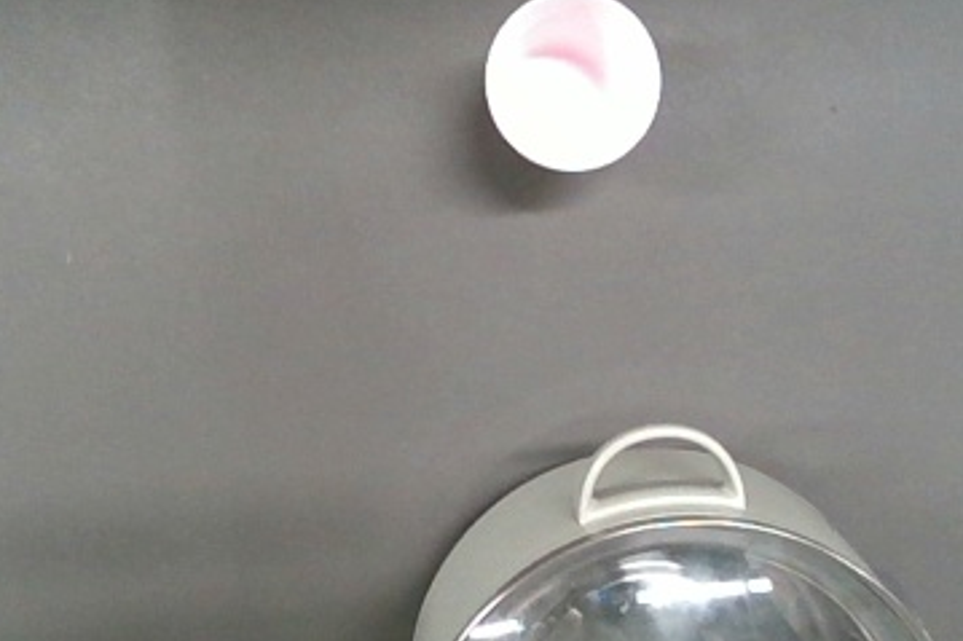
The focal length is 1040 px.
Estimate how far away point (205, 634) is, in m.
0.573
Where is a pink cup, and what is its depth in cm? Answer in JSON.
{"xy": [572, 79], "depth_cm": 52.0}
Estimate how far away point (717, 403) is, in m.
0.558
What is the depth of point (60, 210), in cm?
53.7
